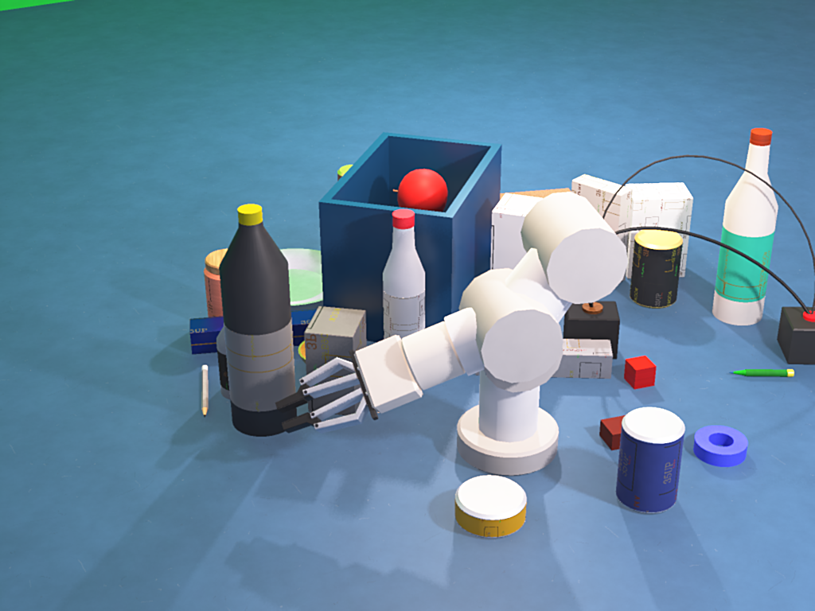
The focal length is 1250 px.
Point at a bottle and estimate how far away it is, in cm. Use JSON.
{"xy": [257, 327], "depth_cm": 158.2}
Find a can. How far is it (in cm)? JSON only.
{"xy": [490, 507], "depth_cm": 146.5}
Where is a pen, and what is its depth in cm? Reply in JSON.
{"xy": [766, 372], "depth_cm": 178.0}
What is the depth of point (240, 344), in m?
1.598
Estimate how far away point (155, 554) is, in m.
1.448
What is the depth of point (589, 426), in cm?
167.8
